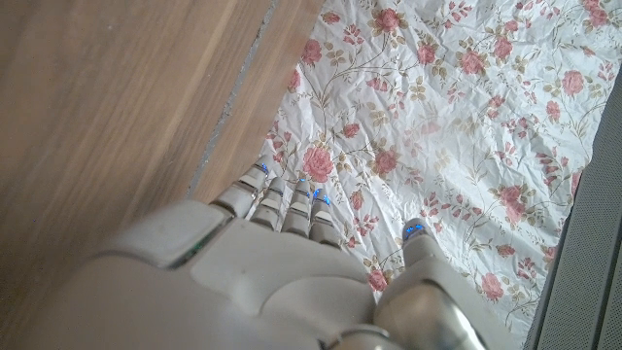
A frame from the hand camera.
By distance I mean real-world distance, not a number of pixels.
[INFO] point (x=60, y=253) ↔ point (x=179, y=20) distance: 0.16 m
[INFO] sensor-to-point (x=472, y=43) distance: 0.56 m
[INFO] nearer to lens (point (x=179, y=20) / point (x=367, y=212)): point (x=179, y=20)
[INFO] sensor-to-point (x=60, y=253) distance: 0.14 m
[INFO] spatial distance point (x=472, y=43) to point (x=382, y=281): 0.61 m
